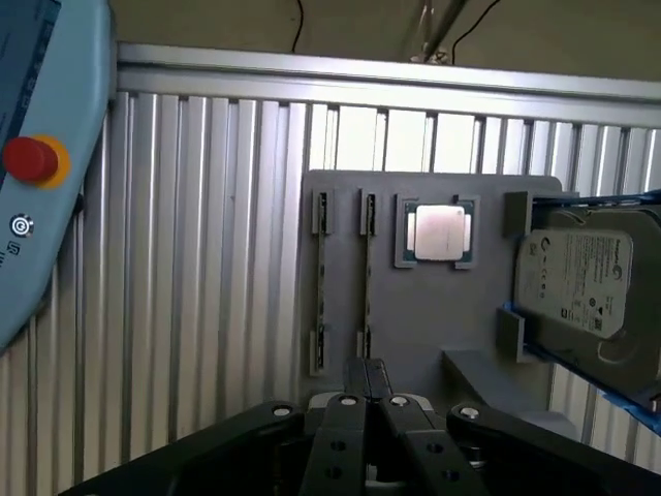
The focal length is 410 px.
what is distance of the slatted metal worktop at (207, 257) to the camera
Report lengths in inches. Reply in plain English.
The slatted metal worktop at (207, 257) appears at a camera distance of 13.1 in.
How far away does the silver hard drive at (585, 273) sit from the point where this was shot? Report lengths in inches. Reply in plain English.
From the viewpoint of this photo, the silver hard drive at (585, 273) is 9.4 in away.
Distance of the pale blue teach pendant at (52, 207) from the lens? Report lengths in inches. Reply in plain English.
The distance from the camera to the pale blue teach pendant at (52, 207) is 11.2 in.
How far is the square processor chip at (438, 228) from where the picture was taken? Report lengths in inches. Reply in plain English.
In camera coordinates, the square processor chip at (438, 228) has a depth of 12.3 in.
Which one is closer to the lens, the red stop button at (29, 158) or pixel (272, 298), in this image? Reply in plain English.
Checking the red stop button at (29, 158) against pixel (272, 298), the one with less depth is the red stop button at (29, 158).
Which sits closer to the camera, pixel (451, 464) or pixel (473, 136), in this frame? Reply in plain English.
Pixel (451, 464) and pixel (473, 136) differ in depth, and the closer of them is pixel (451, 464).
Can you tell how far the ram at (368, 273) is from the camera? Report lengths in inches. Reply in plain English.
Along the camera's viewing axis, the ram at (368, 273) is 12.6 in out.
